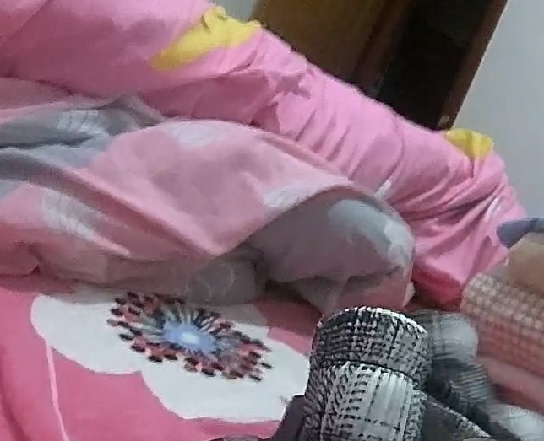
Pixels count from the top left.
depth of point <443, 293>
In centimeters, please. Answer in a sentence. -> The range from the camera to point <443, 293> is 82.3 centimeters.
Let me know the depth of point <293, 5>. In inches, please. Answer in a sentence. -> The distance from the camera to point <293, 5> is 94.4 inches.
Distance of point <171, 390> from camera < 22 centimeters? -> Nope
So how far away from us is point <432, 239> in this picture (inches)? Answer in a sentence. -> The distance from the camera to point <432, 239> is 32.7 inches.
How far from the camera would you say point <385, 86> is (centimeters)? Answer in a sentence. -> Along the camera's viewing axis, point <385, 86> is 286.0 centimeters out.
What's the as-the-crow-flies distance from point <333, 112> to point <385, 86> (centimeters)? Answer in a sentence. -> Measured in 3D, the distance from point <333, 112> to point <385, 86> is 225.8 centimeters.
